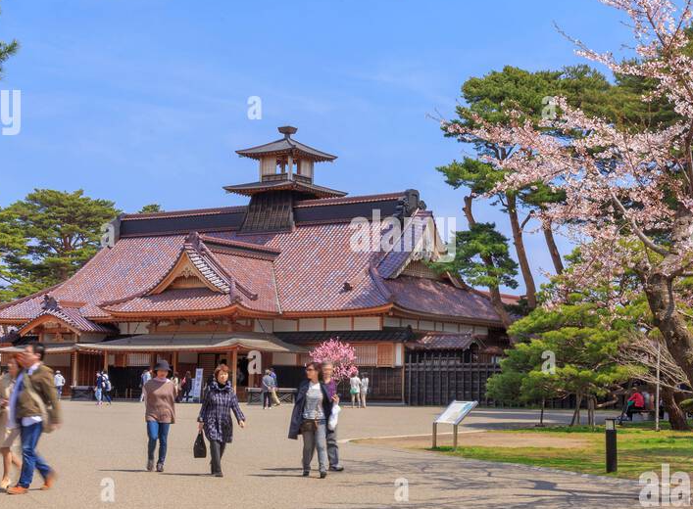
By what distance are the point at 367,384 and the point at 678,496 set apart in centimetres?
3211

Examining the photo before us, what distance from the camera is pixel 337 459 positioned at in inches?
611

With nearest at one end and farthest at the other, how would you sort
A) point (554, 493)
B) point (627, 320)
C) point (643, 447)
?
1. point (554, 493)
2. point (643, 447)
3. point (627, 320)

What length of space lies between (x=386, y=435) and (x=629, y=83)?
17.6 meters

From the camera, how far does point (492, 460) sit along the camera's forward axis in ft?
57.9

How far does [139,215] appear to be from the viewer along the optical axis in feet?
204

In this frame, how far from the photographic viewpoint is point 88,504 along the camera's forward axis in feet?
36.8

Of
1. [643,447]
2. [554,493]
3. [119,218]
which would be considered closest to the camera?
[554,493]

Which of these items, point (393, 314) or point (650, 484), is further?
point (393, 314)

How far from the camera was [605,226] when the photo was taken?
14350 millimetres

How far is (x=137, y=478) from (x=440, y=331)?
116 feet

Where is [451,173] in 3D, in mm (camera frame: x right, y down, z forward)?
(4465, -3428, 42394)

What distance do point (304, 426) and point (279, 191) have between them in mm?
43870

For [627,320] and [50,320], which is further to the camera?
[50,320]

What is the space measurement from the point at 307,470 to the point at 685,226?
637cm

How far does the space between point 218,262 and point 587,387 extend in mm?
26998

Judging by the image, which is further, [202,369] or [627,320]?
[202,369]

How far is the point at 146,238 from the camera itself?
6101 centimetres

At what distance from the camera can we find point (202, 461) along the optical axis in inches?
665

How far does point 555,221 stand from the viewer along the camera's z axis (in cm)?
1444

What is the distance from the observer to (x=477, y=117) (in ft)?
48.5

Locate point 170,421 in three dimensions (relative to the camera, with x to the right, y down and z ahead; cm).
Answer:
(-261, 249, 1498)

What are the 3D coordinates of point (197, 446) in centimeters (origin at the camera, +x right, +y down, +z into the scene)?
(-216, 281, 1465)
